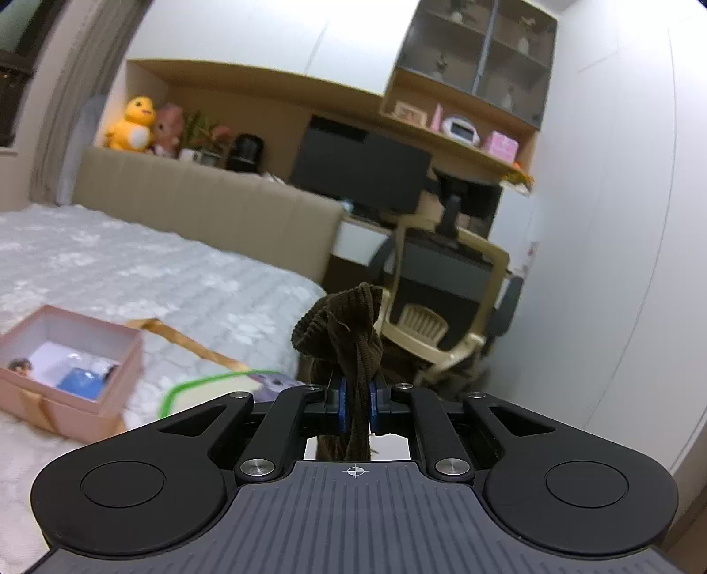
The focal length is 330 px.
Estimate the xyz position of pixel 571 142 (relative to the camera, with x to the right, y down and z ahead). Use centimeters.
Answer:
(101.3, -71.6, 121.6)

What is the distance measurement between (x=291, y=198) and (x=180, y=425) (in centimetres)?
131.2

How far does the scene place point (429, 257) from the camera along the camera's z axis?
1.383m

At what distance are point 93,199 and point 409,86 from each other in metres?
1.826

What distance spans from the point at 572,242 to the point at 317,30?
147.3cm

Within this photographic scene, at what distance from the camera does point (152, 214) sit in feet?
4.169

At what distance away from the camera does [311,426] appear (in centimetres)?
9.4

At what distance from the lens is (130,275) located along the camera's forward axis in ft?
2.418

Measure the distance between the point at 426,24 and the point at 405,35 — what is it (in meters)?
0.589

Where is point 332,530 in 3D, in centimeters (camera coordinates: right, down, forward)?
(-0.4, 4.0, 4.6)

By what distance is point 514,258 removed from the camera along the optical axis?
152.2 cm

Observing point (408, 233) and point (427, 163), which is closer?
point (408, 233)

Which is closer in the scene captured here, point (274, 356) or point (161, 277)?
point (274, 356)

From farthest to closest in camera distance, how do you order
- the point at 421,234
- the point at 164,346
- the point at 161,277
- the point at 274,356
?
the point at 421,234 > the point at 161,277 > the point at 274,356 > the point at 164,346

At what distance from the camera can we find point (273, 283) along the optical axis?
1.091 meters

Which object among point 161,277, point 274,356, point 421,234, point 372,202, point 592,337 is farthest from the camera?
point 372,202

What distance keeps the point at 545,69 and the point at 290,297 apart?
2.065m

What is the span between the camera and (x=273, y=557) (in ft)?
0.137

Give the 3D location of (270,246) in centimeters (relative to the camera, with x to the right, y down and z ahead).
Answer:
(-36.0, -19.2, 132.0)

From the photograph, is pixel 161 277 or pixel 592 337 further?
pixel 592 337

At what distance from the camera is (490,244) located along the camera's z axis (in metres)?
1.022

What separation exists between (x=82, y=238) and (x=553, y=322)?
5.865 ft

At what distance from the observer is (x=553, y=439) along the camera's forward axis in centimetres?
6.1
